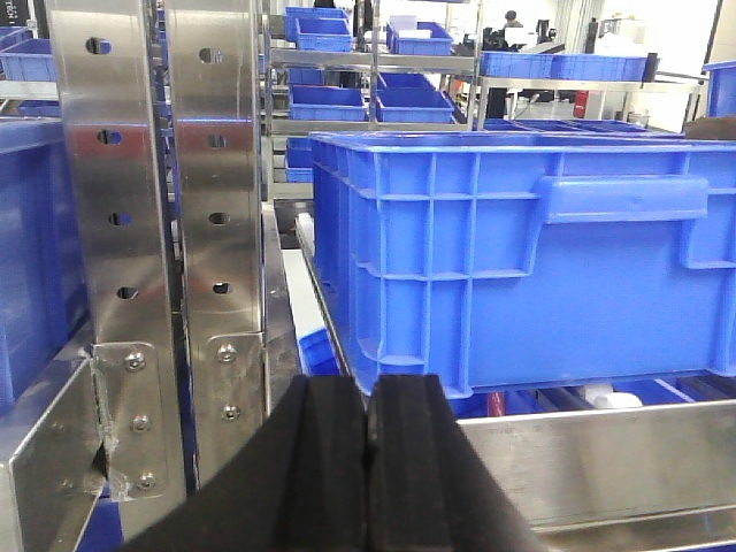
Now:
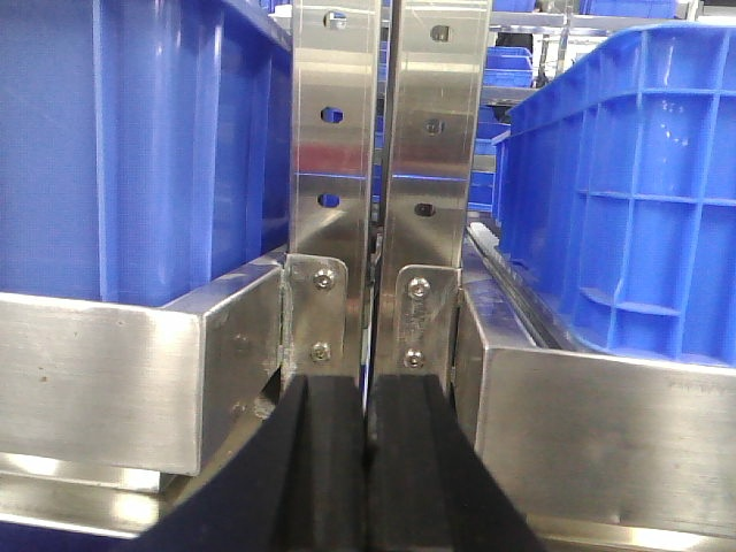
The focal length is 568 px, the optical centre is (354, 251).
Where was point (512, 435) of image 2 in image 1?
hidden
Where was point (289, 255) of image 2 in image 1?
[96, 345]
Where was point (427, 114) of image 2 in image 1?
[211, 209]
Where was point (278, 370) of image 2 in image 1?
[102, 447]
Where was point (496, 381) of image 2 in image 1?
hidden
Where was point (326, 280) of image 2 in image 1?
[135, 362]
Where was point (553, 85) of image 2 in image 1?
[332, 142]
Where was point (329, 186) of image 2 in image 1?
[126, 280]
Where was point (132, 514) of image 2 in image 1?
out of view
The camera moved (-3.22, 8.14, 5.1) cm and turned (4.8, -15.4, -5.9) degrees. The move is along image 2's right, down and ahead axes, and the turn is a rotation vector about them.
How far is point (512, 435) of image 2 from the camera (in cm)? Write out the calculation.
In image 1: hidden, so can't triangulate
Depth ≈ 24.4 cm
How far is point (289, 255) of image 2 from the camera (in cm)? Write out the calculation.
In image 1: (96, 345)
Lens distortion: small
Corrected for the turn = (96, 345) rotated by (-4.8, 15.4, 5.9) degrees = (251, 367)
Parallax in y = 367 − 255 = 112 px
Pixels from centre = 367 − 251 = 116 px
Depth = (focal length × move down − pixels from centre × move ahead) / parallax = (568 × 8.14 − 116 × 5.1) / 112 = (4623.52 − 591.6) / 112 = 4031.92 / 112 = 36.0 cm
